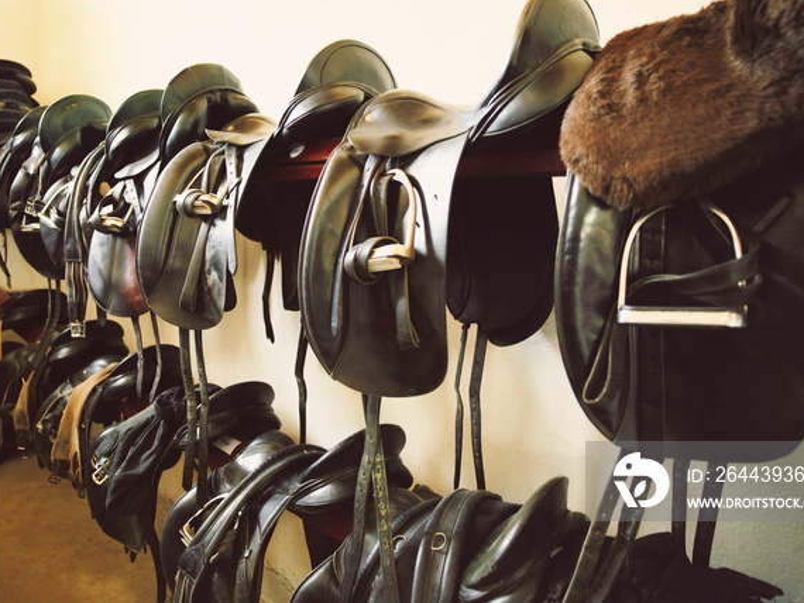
1. How far away from the viewer does the brown leather saddle @ 192,224 sit? Roughly is fine.
around 137 cm
2. Out of the girth strap @ 195,416 and pixel 676,50, which one is the farther away?
the girth strap @ 195,416
3. What is the depth value of pixel 270,14? Roughly is fine.
around 191 cm
4. depth from camera for pixel 151,230
Roughly is fine.
around 135 cm
5. Depth reading at pixel 114,299? Roughly is fine.
around 158 cm
